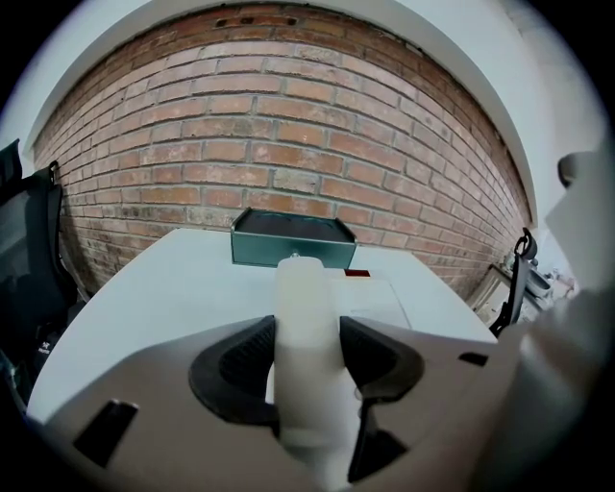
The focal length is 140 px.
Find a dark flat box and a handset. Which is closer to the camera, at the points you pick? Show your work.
Dark flat box: at (293, 241), depth ≈ 26.1 cm
Handset: at (306, 328), depth ≈ 8.6 cm
Compare the depths: 8.6 < 26.1
Closer: handset
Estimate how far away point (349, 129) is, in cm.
29.5
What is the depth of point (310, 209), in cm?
38.6
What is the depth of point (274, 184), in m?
0.345
